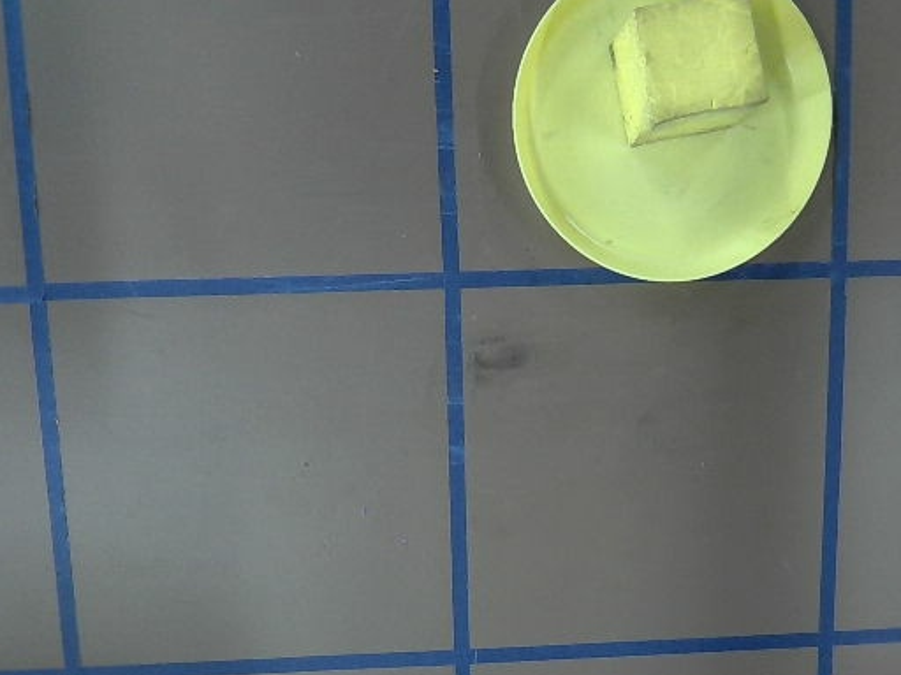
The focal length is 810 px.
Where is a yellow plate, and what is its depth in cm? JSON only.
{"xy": [634, 210], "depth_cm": 48.6}
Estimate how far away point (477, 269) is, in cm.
49.2
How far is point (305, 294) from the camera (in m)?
0.489
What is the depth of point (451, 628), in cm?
52.4
